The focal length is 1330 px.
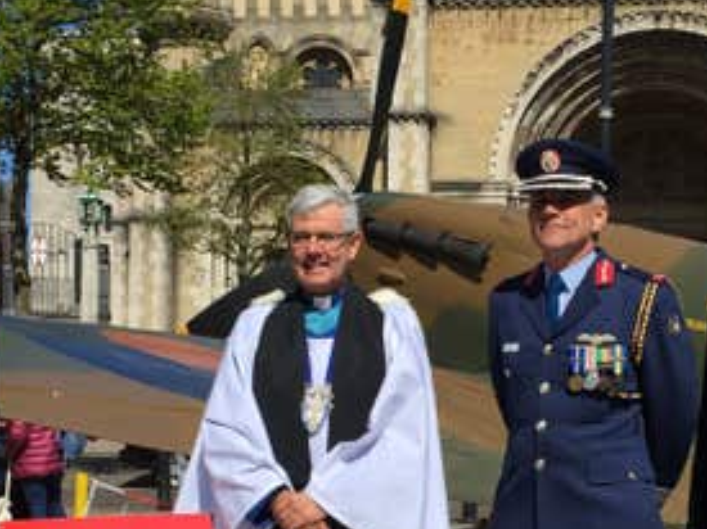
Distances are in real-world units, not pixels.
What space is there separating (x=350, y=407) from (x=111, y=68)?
2248cm

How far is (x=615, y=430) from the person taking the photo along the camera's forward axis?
14.2ft

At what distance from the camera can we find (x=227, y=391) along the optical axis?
14.8 feet

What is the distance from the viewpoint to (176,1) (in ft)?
90.3

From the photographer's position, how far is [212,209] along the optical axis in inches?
1320

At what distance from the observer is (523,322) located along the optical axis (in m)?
4.55

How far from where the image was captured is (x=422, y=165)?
39.8m

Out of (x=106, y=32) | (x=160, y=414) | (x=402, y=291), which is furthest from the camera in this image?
(x=106, y=32)

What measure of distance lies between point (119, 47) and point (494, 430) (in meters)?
19.3

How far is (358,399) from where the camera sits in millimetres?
4446

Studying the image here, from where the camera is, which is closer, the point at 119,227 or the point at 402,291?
the point at 402,291

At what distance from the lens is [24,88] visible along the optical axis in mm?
25785

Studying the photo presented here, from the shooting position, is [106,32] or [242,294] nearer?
[242,294]

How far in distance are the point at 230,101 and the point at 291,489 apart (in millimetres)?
30156

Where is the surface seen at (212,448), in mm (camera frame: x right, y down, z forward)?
(-475, 619, 4457)

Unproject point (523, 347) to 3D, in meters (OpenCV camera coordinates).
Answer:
(0.58, 0.29, 4.52)

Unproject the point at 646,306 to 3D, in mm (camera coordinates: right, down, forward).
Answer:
(974, 141, 4388)

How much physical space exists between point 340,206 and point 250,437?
0.84 meters

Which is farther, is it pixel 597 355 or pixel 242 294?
pixel 242 294

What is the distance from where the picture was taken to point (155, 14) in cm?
2693

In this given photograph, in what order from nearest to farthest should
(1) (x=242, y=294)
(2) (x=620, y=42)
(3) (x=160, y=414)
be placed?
1. (3) (x=160, y=414)
2. (1) (x=242, y=294)
3. (2) (x=620, y=42)

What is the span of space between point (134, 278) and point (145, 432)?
36035 millimetres

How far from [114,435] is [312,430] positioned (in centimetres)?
245
